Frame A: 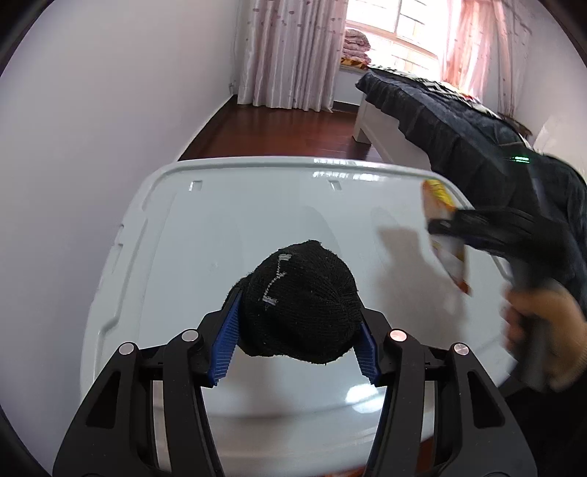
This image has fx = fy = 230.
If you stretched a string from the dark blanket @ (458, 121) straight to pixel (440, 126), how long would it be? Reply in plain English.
It's about 65 mm.
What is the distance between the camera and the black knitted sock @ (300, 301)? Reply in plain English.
Its depth is about 88 mm.
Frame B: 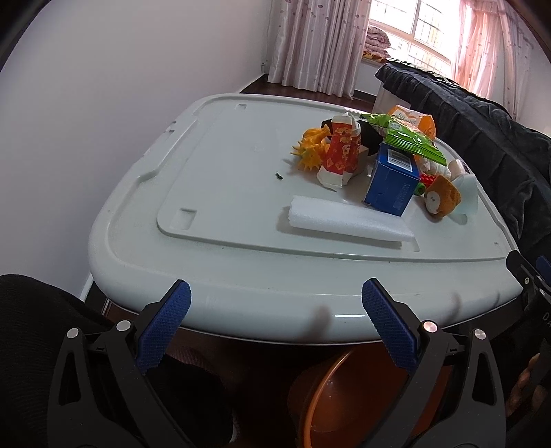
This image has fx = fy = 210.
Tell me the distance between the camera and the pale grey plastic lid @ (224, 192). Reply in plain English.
About 208 mm from the camera.
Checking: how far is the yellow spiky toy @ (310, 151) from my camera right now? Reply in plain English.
The camera is 228 mm from the yellow spiky toy @ (310, 151).
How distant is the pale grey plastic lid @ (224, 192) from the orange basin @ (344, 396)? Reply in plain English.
It's about 414 mm.
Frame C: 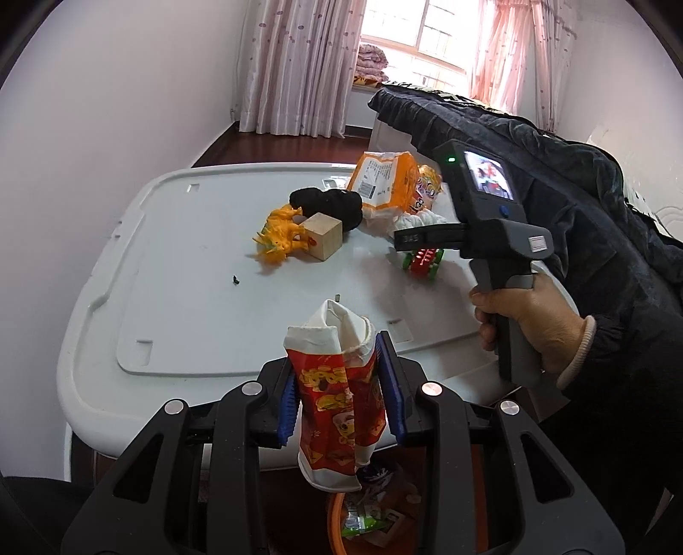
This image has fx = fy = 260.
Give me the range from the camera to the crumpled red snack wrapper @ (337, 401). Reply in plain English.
About 83 mm.
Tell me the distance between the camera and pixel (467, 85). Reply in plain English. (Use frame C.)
2101 mm from the camera.
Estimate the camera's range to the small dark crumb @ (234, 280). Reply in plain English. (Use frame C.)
239 mm.
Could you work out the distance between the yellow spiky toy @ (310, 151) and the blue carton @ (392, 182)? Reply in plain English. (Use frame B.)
96 mm
